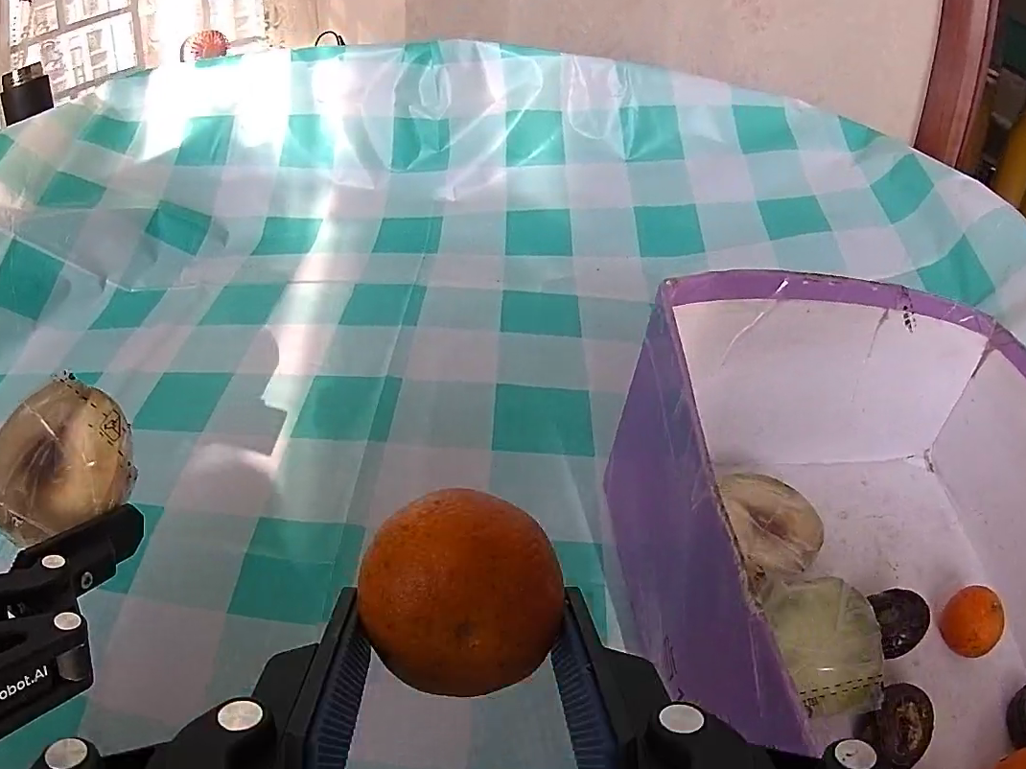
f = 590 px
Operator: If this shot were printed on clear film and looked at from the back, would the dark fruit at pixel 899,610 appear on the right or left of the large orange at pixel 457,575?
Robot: left
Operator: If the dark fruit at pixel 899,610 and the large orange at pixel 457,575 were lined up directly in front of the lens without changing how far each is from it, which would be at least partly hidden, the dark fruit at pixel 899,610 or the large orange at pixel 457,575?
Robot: the dark fruit
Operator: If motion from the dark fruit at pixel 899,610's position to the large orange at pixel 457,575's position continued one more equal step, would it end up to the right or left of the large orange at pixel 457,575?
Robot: left
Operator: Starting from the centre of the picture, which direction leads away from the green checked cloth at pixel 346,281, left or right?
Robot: right
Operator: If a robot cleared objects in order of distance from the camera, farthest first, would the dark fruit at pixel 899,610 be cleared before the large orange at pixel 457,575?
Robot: yes
